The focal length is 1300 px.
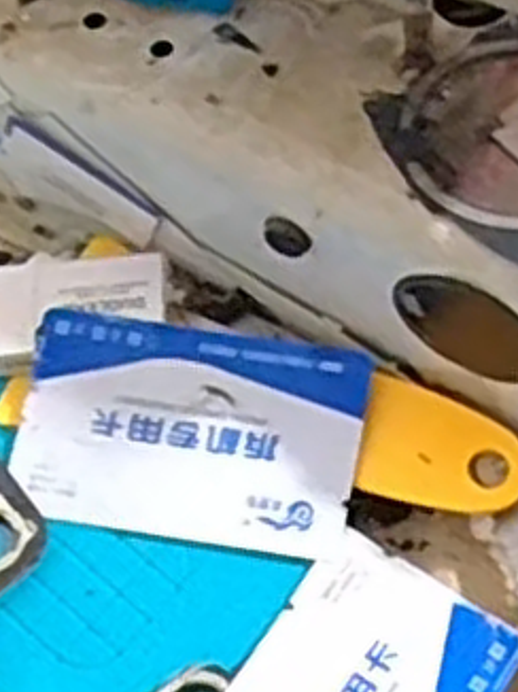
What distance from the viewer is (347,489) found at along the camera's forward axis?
0.32m

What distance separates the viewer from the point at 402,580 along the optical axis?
0.31 m

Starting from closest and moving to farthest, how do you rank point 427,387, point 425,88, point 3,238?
point 425,88 → point 427,387 → point 3,238

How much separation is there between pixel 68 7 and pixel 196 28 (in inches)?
1.30

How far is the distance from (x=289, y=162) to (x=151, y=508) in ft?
0.30

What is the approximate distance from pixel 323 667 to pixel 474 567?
0.05 m

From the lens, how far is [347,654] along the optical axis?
0.30m

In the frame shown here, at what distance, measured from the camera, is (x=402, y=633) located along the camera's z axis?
30.7cm

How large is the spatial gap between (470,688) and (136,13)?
0.592ft

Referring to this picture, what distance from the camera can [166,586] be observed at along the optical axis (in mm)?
319

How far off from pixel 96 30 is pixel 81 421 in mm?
97

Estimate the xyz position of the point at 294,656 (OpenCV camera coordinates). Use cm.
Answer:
(0.8, 7.2, 30.4)

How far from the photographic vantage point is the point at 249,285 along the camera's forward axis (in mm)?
346

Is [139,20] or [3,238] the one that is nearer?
[139,20]

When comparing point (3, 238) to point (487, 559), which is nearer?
point (487, 559)

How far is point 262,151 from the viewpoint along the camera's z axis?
0.30m

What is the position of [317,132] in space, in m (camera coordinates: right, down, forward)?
(0.014, -0.049, 0.299)

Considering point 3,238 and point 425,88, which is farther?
point 3,238

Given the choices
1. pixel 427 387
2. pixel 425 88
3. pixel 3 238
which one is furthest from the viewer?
pixel 3 238

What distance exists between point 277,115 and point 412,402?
0.265ft

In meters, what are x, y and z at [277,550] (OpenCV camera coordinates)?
(0.005, 0.050, 0.316)

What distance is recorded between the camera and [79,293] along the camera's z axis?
34.6cm

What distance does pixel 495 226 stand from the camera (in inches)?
11.01
